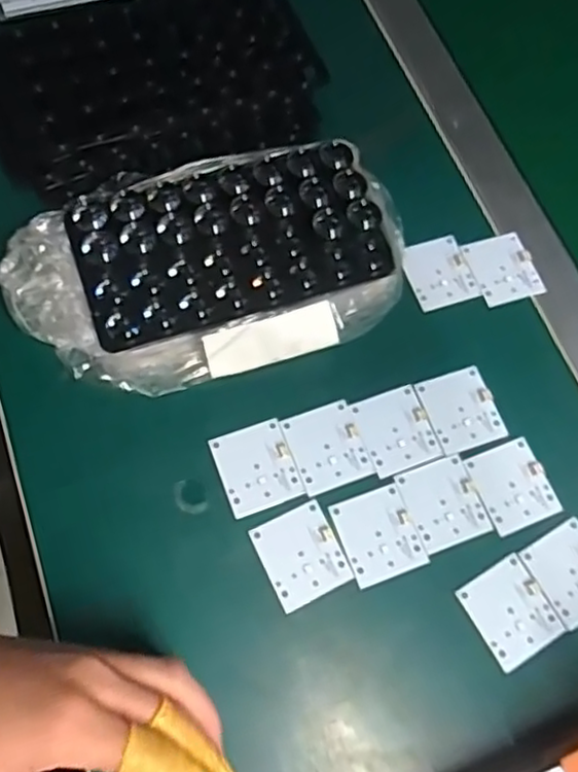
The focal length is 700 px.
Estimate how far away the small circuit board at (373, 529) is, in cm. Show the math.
Edges: (363, 494), (395, 577)
Physical size ≈ 5.1 cm
Size in the image = sqrt((395 - 363)^2 + (577 - 494)^2) = 89 px
Distance from the camera = focal length * physical size / size in the image = 700 * 5.1 / 89 = 40.1 cm
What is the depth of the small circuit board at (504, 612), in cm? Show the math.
Edges: (483, 572), (537, 653)
Physical size ≈ 5.4 cm
Size in the image = sqrt((537 - 483)^2 + (653 - 572)^2) = 97 px
Distance from the camera = focal length * physical size / size in the image = 700 * 5.4 / 97 = 39.0 cm
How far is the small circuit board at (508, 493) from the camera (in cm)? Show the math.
Edges: (494, 447), (532, 524)
Physical size ≈ 5.2 cm
Size in the image = sqrt((532 - 494)^2 + (524 - 447)^2) = 86 px
Distance from the camera = focal length * physical size / size in the image = 700 * 5.2 / 86 = 42.3 cm
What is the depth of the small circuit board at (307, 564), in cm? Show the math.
Edges: (281, 514), (321, 596)
Physical size ≈ 5.1 cm
Size in the image = sqrt((321 - 281)^2 + (596 - 514)^2) = 91 px
Distance from the camera = focal length * physical size / size in the image = 700 * 5.1 / 91 = 39.2 cm
